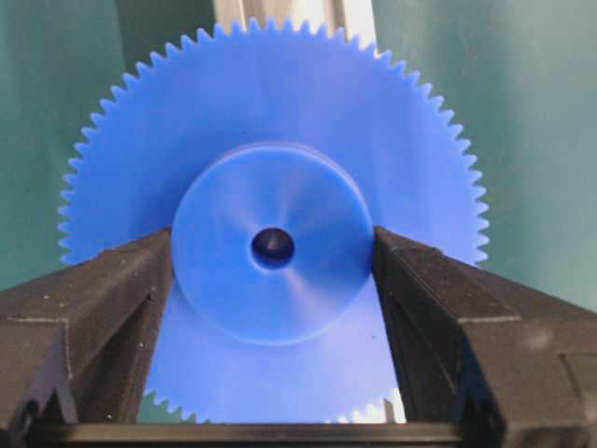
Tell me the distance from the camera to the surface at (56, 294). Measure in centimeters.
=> approximately 10.9 cm
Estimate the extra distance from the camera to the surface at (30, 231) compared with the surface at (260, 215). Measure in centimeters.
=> approximately 9.9 cm
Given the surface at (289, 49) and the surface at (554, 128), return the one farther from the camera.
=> the surface at (554, 128)
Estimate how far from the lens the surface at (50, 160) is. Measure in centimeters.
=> approximately 24.6 cm
